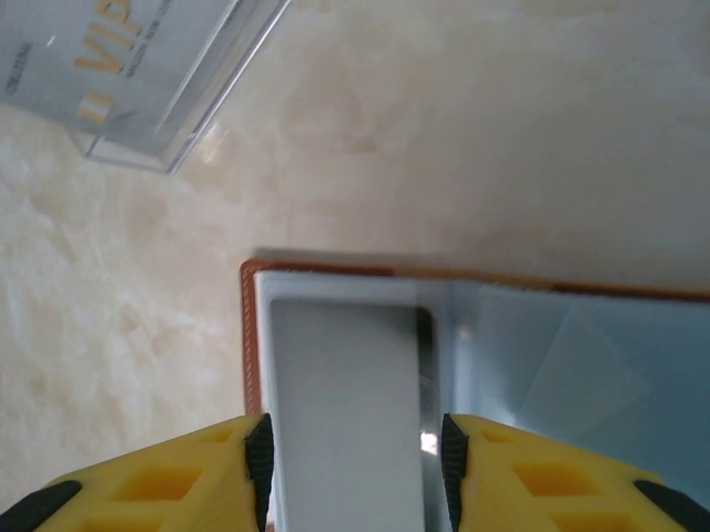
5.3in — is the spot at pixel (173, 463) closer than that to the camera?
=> Yes
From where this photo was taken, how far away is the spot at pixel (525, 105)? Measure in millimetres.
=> 103mm
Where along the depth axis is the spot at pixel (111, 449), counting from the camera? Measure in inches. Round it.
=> 9in
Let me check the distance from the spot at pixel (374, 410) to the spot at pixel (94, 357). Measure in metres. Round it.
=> 0.17m
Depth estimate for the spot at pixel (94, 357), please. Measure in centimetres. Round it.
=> 22cm
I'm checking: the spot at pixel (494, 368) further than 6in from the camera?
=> No
